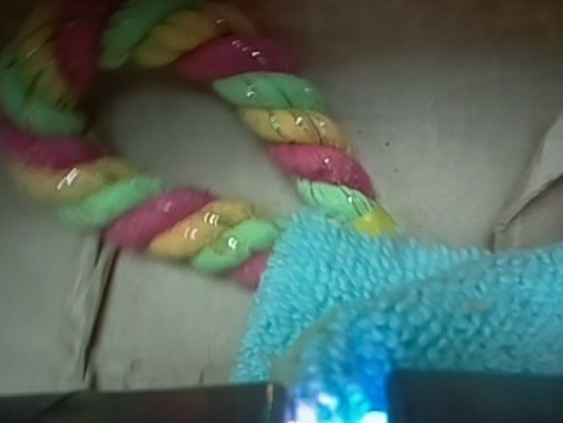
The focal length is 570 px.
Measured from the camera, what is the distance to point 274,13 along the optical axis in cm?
13.1

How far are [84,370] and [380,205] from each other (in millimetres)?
79

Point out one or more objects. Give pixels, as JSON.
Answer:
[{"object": "blue cloth", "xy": [465, 302]}, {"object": "multicoloured rope ring", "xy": [189, 130]}]

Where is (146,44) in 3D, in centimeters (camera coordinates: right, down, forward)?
(-2.8, -3.4, 11.9)

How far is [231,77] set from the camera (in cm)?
12.3

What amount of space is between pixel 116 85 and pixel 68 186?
0.035 meters

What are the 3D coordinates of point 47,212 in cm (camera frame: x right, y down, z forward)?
(-5.7, 0.0, 14.1)

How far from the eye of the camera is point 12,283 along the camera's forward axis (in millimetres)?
138

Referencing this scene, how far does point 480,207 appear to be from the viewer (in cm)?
13.9

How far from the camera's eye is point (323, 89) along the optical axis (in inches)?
5.67

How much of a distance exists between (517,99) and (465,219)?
1.35 inches

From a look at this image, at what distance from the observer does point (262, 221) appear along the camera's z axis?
0.425ft

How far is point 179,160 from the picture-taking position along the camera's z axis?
0.474ft

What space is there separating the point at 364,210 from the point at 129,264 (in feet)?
0.191

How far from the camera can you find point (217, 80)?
0.410 feet
